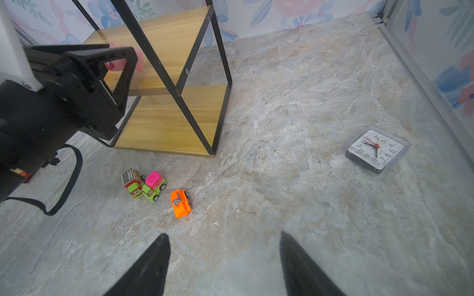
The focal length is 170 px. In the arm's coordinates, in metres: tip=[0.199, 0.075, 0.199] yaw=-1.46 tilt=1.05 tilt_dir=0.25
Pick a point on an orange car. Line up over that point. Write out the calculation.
Orange car: at (181, 206)
Spot straight below the gripper: (253, 253)
Gap right in the image ≈ -0.115 m
Gap up in the image ≈ 0.069 m
Image right, in the arm's axes = (cos(yaw), sin(yaw)) = (cos(-1.46), sin(-1.46)) = (0.111, -0.994)
Image up, in the arm's axes = (-sin(yaw), cos(yaw)) = (0.994, 0.111)
Move = gap right × image right + gap up × image up = -0.115 × (0.111, -0.994) + 0.069 × (0.994, 0.111) = (0.056, 0.122) m
New position = tip + move = (0.199, 0.075) + (0.056, 0.122) = (0.255, 0.197) m
Length of the move = √(0.056² + 0.122²) = 0.134 m
Already lined up (within 0.02 m)? 0.134 ≥ 0.02, so no
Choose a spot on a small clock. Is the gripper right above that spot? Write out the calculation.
Small clock: at (377, 147)
Spot straight below the gripper: (253, 253)
Gap right in the image ≈ 0.207 m
Gap up in the image ≈ 0.127 m
Image right, in the arm's axes = (cos(yaw), sin(yaw)) = (cos(-1.46), sin(-1.46)) = (0.111, -0.994)
Image up, in the arm's axes = (-sin(yaw), cos(yaw)) = (0.994, 0.111)
Move = gap right × image right + gap up × image up = 0.207 × (0.111, -0.994) + 0.127 × (0.994, 0.111) = (0.149, -0.192) m
New position = tip + move = (0.199, 0.075) + (0.149, -0.192) = (0.348, -0.117) m
Length of the move = √(0.149² + (-0.192)²) = 0.243 m
Lined up (within 0.02 m)? 0.243 ≥ 0.02, so no
